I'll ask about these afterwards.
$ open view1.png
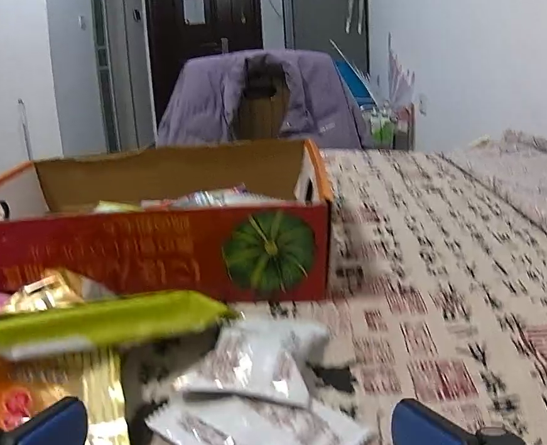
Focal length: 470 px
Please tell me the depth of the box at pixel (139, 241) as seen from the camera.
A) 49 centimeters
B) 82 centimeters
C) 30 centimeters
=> C)
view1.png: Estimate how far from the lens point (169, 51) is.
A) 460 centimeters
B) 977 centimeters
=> A)
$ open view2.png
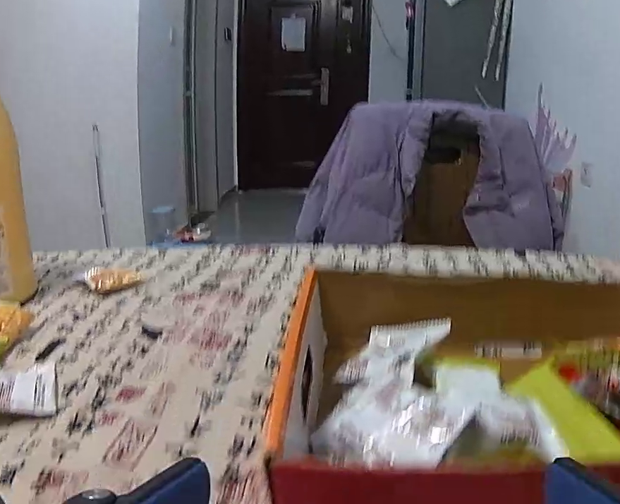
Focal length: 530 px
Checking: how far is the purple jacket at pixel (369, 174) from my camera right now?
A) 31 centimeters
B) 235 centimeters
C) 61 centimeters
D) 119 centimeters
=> D)
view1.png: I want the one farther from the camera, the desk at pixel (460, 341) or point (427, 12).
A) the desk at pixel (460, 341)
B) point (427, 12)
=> B)
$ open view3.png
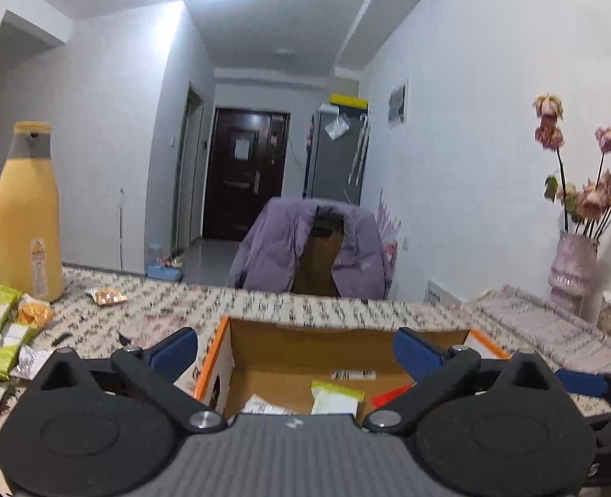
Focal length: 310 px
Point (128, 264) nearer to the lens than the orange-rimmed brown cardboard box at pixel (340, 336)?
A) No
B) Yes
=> A)
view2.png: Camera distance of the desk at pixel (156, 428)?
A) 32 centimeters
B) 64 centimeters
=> A)
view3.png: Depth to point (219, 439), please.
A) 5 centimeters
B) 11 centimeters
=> A)
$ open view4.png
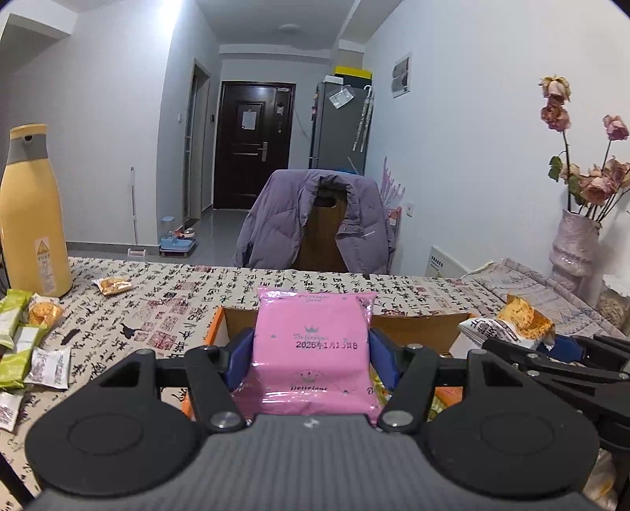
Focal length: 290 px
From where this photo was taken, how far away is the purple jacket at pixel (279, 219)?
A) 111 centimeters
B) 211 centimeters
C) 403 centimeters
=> A)
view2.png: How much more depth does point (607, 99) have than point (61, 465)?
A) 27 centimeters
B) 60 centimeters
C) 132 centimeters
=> C)
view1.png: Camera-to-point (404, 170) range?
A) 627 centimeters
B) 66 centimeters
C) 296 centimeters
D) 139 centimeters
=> B)
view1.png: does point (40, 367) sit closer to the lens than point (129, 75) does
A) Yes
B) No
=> A)
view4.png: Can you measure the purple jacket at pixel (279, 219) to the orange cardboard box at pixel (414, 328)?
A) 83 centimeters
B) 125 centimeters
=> A)
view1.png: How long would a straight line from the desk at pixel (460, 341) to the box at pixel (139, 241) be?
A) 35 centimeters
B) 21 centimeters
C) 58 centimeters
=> B)
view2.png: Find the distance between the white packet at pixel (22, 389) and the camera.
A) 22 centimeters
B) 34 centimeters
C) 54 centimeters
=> B)
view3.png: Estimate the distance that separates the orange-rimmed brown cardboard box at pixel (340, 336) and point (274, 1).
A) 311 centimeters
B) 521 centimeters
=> A)
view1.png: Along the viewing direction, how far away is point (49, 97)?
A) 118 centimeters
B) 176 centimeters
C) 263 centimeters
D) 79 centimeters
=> C)
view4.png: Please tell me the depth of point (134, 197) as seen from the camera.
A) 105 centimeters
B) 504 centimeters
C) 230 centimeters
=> C)
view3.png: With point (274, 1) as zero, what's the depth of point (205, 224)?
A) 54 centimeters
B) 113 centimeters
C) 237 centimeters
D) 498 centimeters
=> C)
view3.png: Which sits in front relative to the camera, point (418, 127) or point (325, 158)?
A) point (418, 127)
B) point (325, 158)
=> A)
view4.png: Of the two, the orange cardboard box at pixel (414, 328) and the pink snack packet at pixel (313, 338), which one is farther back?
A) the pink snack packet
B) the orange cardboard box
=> B)
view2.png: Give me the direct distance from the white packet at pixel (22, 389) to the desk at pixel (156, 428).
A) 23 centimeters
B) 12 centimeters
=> B)
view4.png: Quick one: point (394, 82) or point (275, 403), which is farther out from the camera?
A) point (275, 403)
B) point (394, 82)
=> B)
